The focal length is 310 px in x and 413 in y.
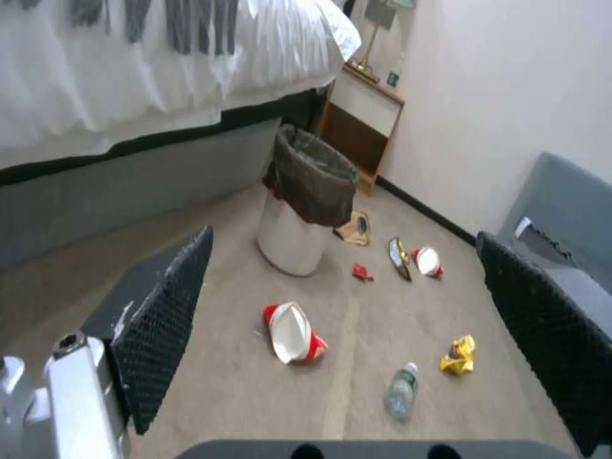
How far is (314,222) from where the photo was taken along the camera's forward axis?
0.826 metres

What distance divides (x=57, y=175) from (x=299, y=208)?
19.58 inches

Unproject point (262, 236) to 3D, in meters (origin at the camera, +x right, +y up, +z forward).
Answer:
(-0.125, -0.010, 0.902)

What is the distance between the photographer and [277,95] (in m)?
1.095

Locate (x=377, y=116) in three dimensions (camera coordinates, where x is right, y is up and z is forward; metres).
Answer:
(0.377, 0.458, 1.656)

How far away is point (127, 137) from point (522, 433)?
3.615 feet

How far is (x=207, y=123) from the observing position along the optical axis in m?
0.708

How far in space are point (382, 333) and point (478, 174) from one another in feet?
4.548

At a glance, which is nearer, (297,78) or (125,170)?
(125,170)

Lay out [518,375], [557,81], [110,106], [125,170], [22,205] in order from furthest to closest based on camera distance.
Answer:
1. [557,81]
2. [518,375]
3. [125,170]
4. [22,205]
5. [110,106]

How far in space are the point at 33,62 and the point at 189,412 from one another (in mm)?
407

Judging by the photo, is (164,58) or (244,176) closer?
(164,58)

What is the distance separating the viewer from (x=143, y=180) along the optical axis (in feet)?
2.392

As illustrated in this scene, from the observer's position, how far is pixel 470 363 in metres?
0.954

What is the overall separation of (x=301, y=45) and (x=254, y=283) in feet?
2.214

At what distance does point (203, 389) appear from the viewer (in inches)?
21.22

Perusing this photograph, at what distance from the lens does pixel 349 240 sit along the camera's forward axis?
1242 millimetres

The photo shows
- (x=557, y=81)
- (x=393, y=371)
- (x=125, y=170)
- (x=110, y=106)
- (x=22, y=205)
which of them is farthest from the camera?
(x=557, y=81)

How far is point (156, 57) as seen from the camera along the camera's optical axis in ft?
1.610

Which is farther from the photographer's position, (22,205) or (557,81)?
(557,81)

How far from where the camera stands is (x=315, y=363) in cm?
70.1

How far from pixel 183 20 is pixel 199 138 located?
0.334 metres

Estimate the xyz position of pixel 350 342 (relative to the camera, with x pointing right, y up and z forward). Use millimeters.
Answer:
(115, -212, 803)
